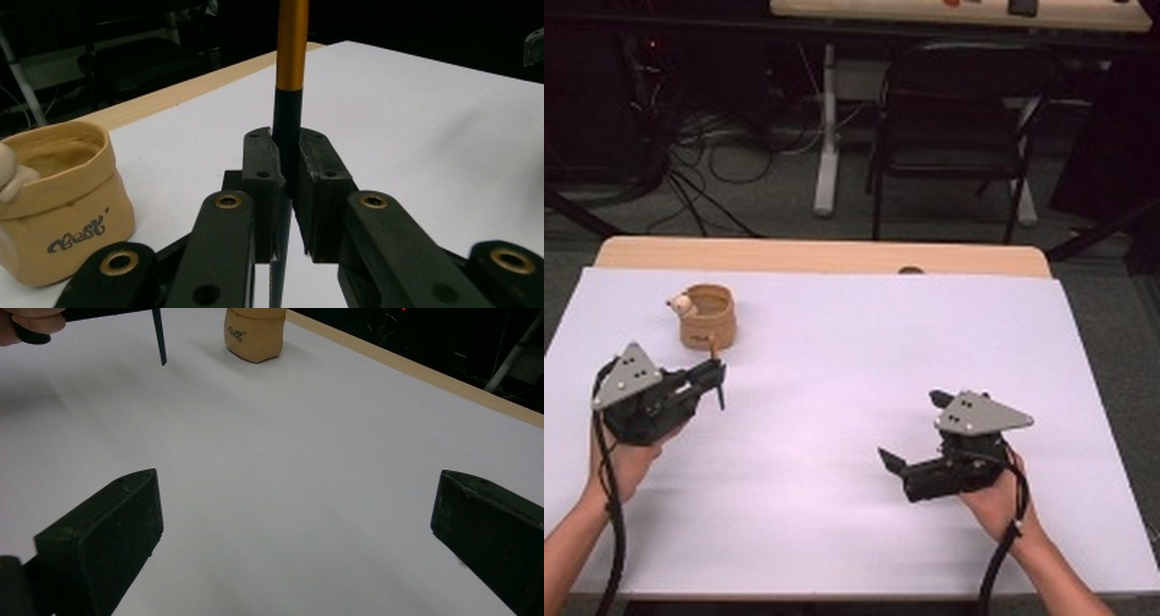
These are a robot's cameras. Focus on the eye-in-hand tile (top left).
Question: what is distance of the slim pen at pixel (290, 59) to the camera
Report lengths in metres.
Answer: ~0.090 metres.

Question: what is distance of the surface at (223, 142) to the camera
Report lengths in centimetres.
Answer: ~33.2 centimetres.

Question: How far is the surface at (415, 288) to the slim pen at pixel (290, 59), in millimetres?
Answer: ~65 millimetres.

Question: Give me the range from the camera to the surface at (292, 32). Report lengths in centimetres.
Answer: ~8.8 centimetres.

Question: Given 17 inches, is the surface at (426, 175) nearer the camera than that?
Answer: Yes.

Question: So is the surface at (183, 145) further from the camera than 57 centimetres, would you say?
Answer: No.

